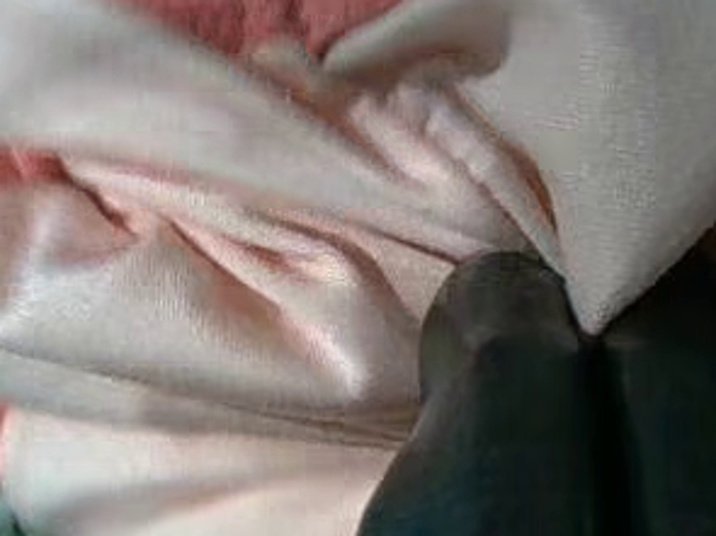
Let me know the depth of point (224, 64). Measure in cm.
9.8 centimeters
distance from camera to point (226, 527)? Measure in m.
0.115 meters
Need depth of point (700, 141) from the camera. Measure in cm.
7.1 centimeters
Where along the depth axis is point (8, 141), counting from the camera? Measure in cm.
11.0 centimeters
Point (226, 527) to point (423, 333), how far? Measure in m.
0.041 meters
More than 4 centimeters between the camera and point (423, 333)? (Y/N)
Y
